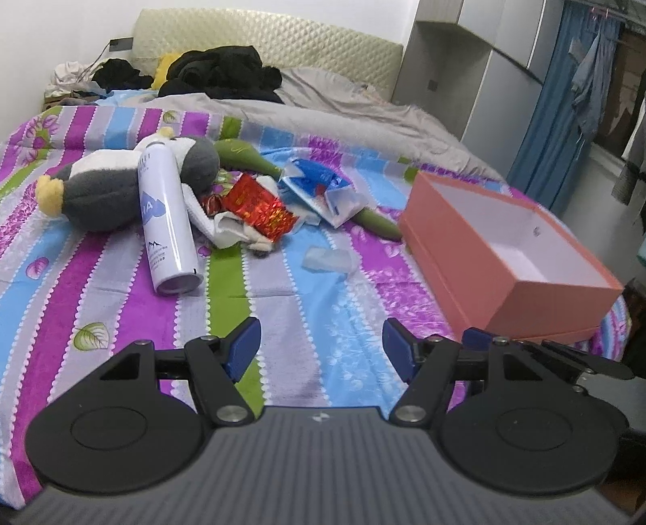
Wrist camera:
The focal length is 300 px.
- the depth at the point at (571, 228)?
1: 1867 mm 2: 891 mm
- 1: 1867 mm
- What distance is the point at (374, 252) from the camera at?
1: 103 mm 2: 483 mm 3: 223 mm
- 2: 483 mm
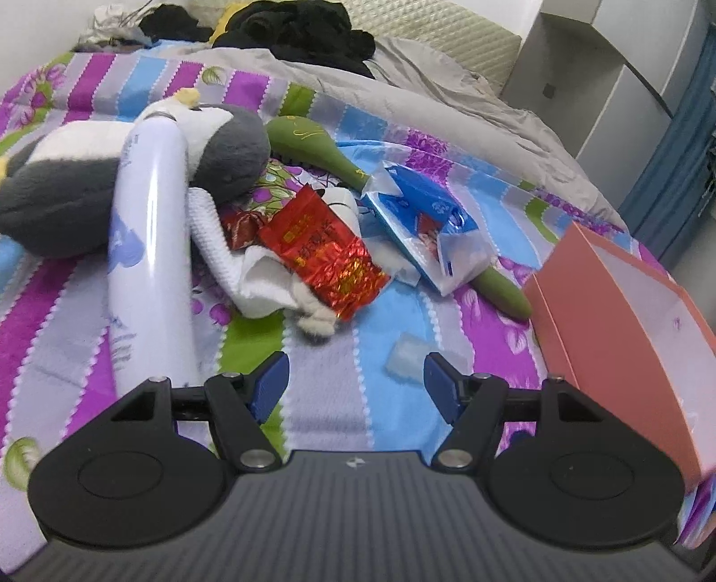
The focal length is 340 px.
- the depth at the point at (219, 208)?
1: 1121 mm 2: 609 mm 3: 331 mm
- 3: 331 mm
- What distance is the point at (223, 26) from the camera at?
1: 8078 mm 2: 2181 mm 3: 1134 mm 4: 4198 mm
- 3: 1134 mm
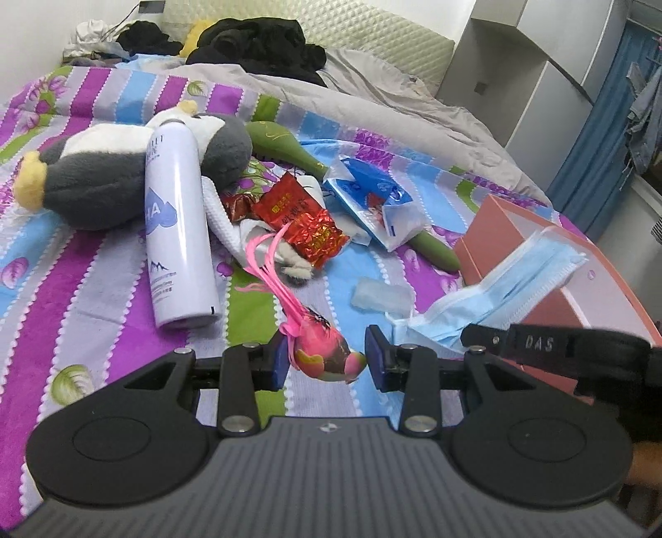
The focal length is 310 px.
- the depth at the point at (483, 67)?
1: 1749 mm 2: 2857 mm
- 1: 1749 mm
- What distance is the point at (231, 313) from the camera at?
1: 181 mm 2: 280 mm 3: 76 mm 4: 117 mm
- 2: 280 mm
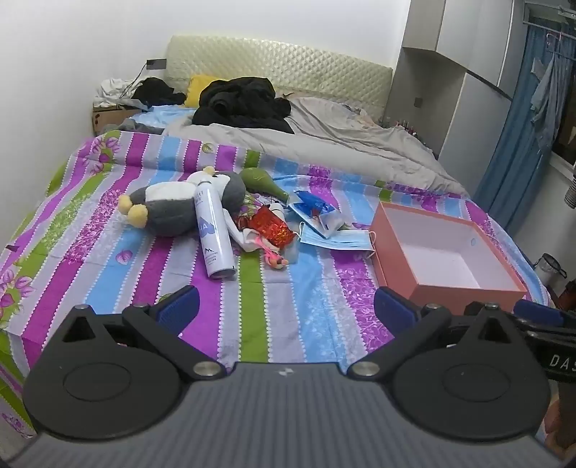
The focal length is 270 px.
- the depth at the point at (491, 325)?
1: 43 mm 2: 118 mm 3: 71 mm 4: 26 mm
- 3: 71 mm
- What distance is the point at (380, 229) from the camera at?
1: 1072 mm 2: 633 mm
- 2: 633 mm
